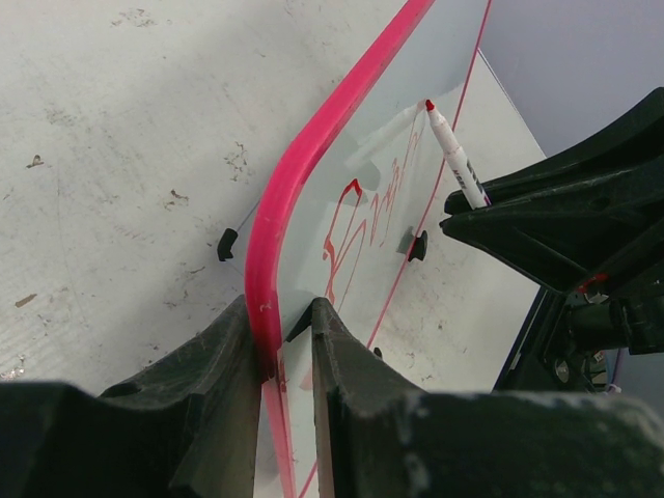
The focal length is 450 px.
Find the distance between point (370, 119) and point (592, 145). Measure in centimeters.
From point (370, 119) to point (592, 145) it is 16.7 centimeters.
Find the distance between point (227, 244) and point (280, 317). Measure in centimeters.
From point (227, 244) to point (280, 317) it is 24.0 centimeters.
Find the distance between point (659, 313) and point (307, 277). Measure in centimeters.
From point (659, 313) to point (307, 277) it is 53.2 centimeters.
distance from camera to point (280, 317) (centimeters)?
In this image, the depth of point (280, 317) is roughly 11.6 centimeters.
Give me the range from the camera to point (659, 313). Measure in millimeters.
The range from the camera to point (659, 313) is 512 millimeters.
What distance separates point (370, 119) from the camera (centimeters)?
Measured from the camera, point (370, 119) is 13.4 centimeters away.
